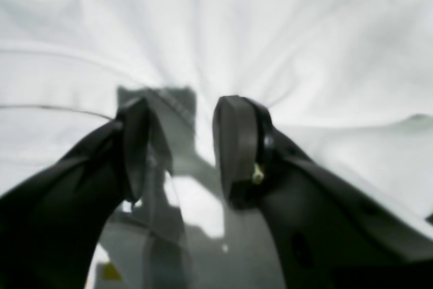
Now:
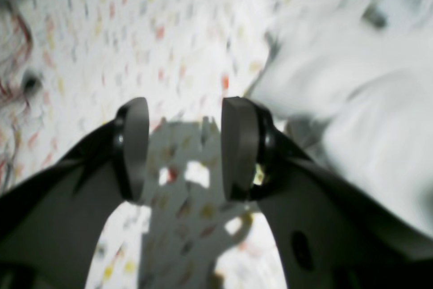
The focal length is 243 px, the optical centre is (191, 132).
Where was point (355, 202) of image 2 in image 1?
on the gripper
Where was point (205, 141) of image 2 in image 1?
hidden
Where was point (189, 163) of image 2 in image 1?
hidden
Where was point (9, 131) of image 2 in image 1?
out of view
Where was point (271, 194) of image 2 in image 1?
on the gripper
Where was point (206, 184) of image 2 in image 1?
hidden
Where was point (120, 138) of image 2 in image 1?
on the gripper
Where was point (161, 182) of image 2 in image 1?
hidden
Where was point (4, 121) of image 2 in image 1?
out of view
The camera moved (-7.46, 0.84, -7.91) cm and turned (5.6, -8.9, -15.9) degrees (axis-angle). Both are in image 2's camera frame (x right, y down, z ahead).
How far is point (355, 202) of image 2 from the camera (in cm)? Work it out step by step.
In image 1: it moves with the camera, so can't triangulate
Depth by eye ≈ 5.7 cm
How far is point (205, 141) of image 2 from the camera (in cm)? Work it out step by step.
In image 1: hidden, so can't triangulate
Depth by eye ≈ 25.5 cm
